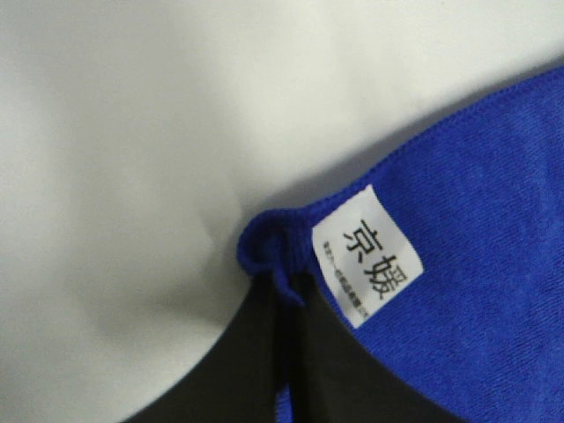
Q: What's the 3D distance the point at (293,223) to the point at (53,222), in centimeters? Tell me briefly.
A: The point at (293,223) and the point at (53,222) are 5.9 cm apart.
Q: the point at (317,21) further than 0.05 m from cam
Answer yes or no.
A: yes
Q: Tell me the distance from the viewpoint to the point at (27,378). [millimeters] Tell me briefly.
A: Along the camera's viewing axis, the point at (27,378) is 105 mm out.
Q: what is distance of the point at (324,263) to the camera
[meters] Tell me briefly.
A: In camera coordinates, the point at (324,263) has a depth of 0.124 m.
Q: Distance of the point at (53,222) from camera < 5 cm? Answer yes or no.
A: no
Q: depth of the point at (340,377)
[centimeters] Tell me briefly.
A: The distance between the lens and the point at (340,377) is 7.1 cm.
